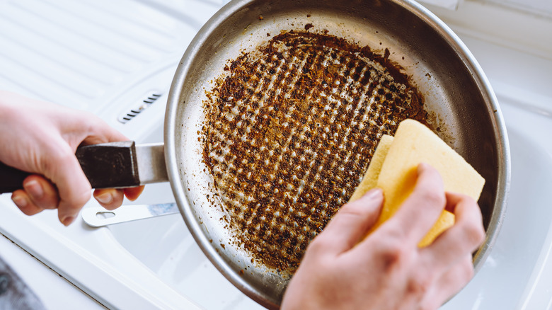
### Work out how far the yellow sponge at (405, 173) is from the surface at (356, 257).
It's about 7.7 cm.

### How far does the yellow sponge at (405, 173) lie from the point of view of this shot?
It's about 29.4 cm away.

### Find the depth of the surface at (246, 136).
Looks like 42.5 cm.

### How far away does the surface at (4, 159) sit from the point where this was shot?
Maybe 34.3 cm.

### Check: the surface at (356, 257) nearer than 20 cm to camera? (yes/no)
No

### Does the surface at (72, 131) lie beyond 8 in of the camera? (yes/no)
Yes

